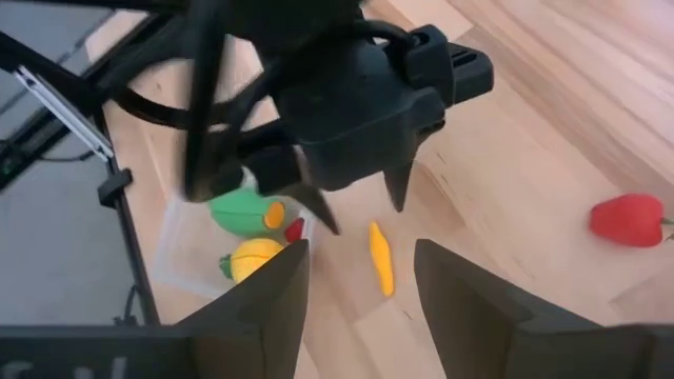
(1) Name the side of the yellow pepper at (380, 248) where the red strawberry at (628, 219) is, left or right.
[a] left
[b] right
Solution: [b]
(2) For a viewer looking at a mirror reflection of this photo, which item sits on the left-hand side, the yellow pepper at (380, 248) or the red strawberry at (628, 219)?
[a] the yellow pepper
[b] the red strawberry
Solution: [b]
